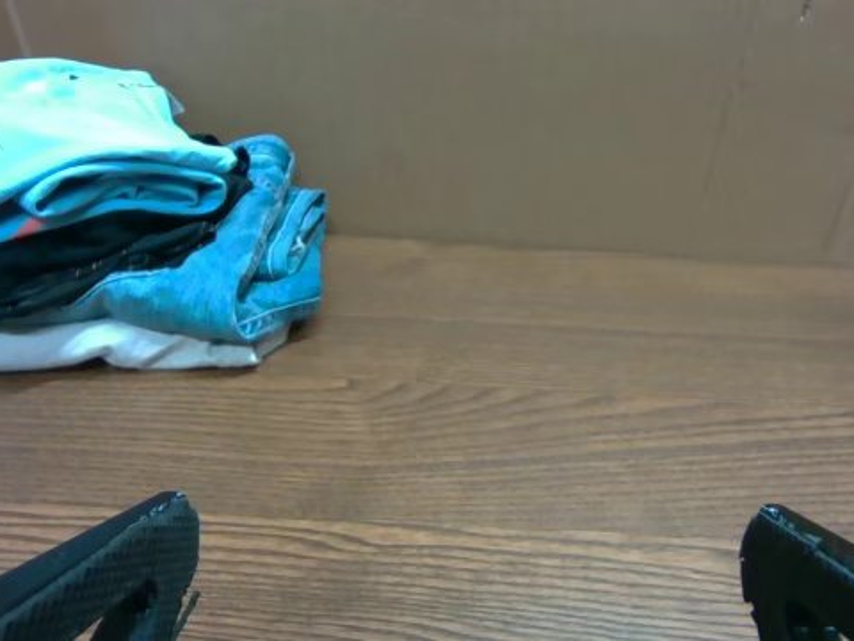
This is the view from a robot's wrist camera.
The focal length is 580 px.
Side of the black garment at <20, 276> with respect to the end effector: left or right?
left
How far is the black garment at <20, 276> from where the picture was taken? Answer in centimeters. No need to be exact.
35 cm
